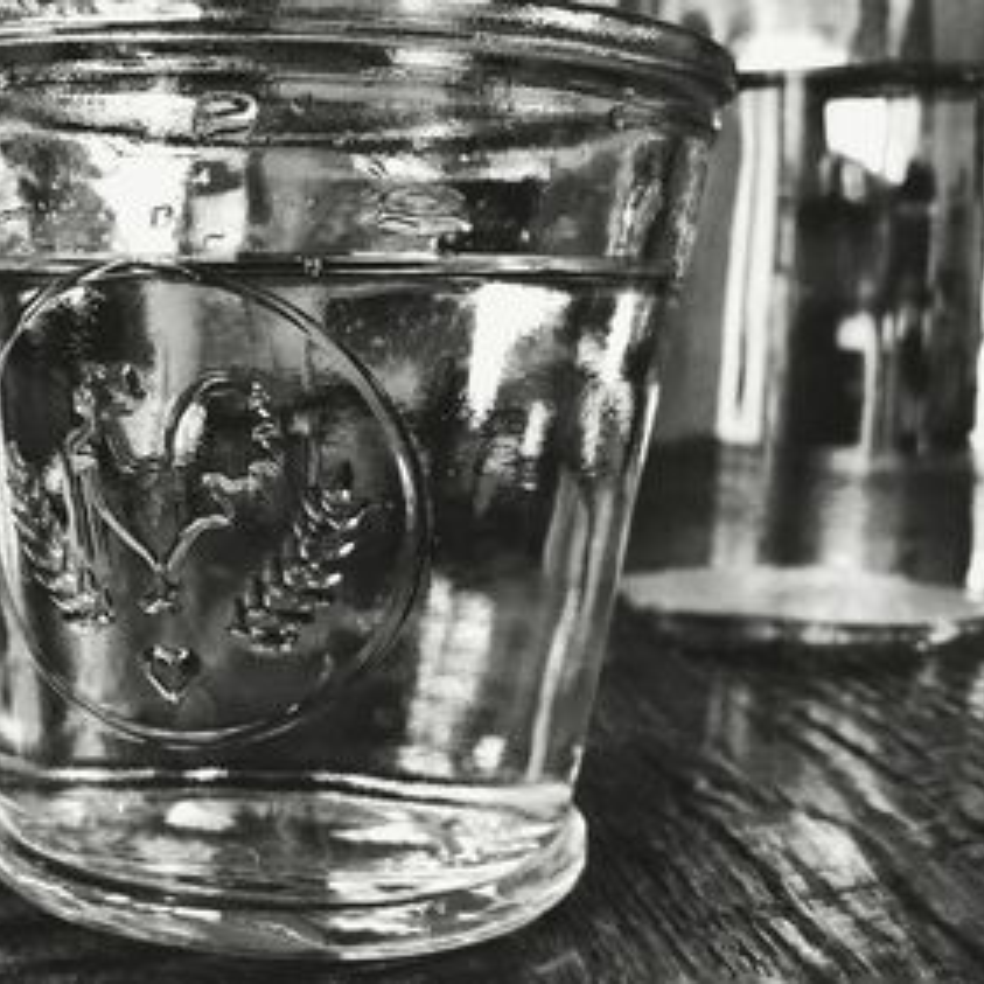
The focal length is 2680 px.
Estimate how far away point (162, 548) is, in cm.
27.4
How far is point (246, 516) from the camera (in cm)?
27.1
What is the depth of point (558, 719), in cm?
28.5
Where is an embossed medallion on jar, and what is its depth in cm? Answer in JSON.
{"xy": [197, 502], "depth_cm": 27.2}
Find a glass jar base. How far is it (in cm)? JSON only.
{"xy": [295, 908], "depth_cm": 26.6}
